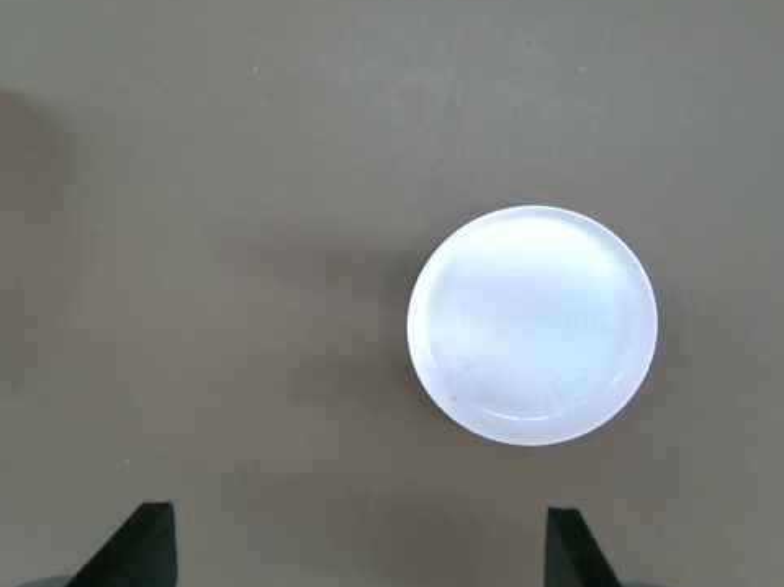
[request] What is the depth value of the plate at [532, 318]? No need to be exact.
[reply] 49 cm
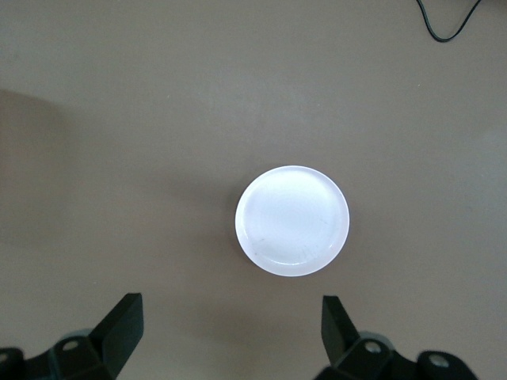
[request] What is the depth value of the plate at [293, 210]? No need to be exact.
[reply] 51 cm
